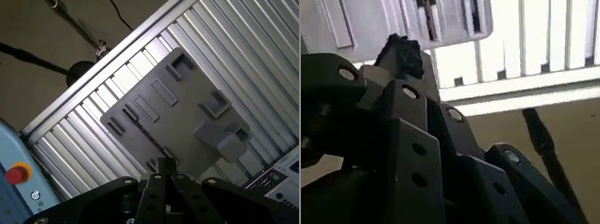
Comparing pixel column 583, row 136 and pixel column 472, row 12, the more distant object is pixel column 583, row 136.
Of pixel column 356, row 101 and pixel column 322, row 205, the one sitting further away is pixel column 356, row 101.
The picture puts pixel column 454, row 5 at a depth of 34.0 cm.
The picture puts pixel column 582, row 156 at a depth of 149.4 cm.
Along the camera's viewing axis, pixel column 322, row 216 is 7.2 cm out.
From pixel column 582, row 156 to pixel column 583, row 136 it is 8.4 cm.
